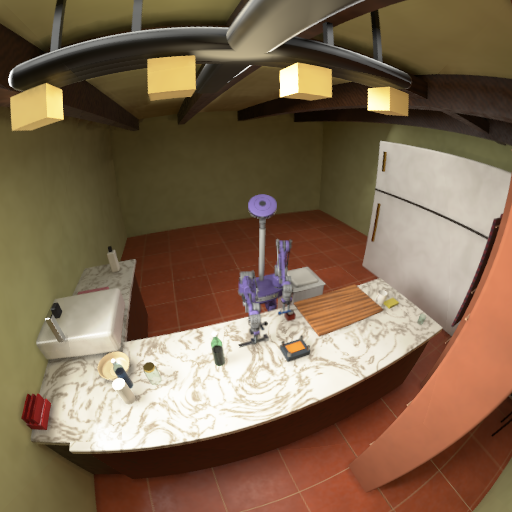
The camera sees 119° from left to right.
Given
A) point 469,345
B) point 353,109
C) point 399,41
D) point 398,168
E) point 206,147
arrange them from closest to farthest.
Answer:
1. point 469,345
2. point 399,41
3. point 398,168
4. point 353,109
5. point 206,147

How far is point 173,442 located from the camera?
105.7cm

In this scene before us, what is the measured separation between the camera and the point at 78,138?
106.45 inches

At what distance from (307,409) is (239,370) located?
0.55 m

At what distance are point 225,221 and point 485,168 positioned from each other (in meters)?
5.97

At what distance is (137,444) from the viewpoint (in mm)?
1008

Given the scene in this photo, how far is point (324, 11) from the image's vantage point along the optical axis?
0.21m

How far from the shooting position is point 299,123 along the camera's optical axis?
20.116 feet

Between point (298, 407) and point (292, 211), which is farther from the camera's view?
point (292, 211)

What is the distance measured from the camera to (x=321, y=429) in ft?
6.04

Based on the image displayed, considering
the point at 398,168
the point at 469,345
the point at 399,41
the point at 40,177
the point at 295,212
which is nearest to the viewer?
the point at 469,345

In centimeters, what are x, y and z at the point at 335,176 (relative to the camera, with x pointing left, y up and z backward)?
(-223.1, 223.1, -645.8)

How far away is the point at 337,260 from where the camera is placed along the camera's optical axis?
4.70 meters

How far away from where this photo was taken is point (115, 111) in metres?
2.37

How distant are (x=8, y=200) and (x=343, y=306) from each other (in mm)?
2957

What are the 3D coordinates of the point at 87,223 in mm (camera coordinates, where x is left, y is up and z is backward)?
(2500, 482, -3063)

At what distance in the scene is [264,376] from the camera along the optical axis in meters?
1.50

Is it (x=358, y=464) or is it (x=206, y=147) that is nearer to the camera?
(x=358, y=464)

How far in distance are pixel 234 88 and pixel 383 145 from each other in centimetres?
244.3

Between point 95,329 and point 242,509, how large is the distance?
183.9cm

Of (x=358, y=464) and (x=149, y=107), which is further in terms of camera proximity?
(x=149, y=107)

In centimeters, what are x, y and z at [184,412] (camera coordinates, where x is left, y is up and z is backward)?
(43.1, -94.4, -124.3)

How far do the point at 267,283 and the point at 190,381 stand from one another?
1253mm
